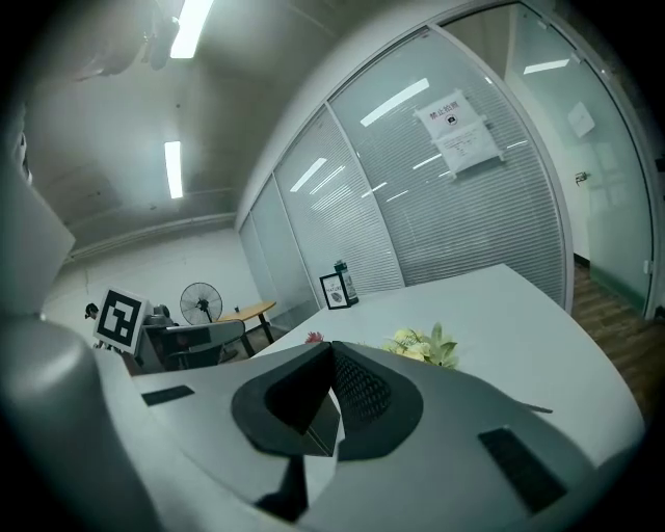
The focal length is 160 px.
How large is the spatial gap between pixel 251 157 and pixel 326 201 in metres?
1.952

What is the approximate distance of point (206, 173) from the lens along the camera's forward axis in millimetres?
2522

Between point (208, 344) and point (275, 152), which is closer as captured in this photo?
point (208, 344)

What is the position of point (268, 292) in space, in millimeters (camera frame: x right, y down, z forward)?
(-1311, 565, 3052)

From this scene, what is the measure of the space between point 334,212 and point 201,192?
332.5 cm

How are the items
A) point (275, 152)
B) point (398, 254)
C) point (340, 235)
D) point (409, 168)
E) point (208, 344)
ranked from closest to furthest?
point (208, 344), point (409, 168), point (398, 254), point (340, 235), point (275, 152)

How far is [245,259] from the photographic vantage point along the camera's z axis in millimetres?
3637

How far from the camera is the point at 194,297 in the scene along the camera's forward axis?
2.167m

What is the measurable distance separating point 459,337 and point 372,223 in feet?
3.169

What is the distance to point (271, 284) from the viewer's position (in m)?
2.818

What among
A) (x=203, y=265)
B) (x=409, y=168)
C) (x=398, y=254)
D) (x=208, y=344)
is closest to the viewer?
(x=208, y=344)

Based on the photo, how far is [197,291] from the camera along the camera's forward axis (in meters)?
2.233

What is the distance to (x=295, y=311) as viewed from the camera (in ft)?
7.856

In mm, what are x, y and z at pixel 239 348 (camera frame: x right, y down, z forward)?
(-1787, 1607, 2546)

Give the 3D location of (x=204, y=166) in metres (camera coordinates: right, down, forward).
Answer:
(-2.623, -2.003, 2.357)

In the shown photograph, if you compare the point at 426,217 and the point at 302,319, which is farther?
the point at 302,319

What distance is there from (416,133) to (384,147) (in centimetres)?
22.7

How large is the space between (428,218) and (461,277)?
0.439 m

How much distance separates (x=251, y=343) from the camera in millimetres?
2625

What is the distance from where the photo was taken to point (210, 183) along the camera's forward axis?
283.0 centimetres

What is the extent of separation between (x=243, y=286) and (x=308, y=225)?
277.0 cm

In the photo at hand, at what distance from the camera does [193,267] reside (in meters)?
2.852

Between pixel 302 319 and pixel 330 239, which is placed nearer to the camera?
pixel 330 239
